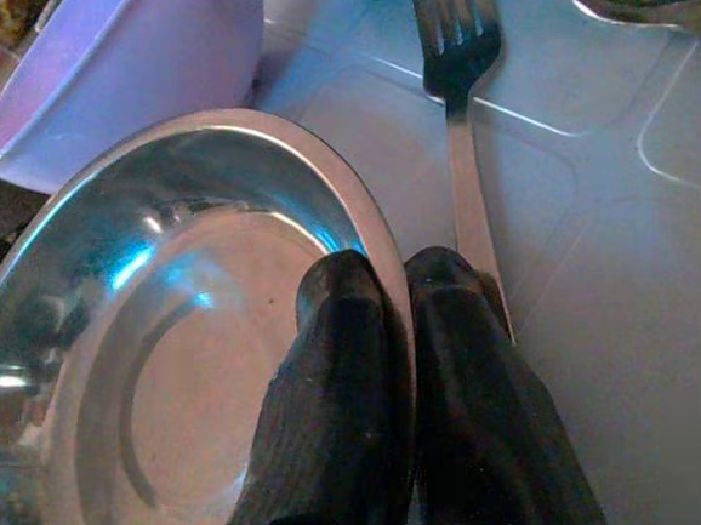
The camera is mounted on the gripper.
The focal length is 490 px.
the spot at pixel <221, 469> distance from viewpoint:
0.13m.
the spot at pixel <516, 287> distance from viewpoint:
0.11m.
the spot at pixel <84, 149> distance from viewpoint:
0.16m.
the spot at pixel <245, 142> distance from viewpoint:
0.12m.
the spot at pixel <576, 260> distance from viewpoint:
0.10m.
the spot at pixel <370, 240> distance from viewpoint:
0.08m.
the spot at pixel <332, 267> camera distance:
0.08m.
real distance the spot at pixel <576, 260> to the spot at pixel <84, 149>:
0.15m.
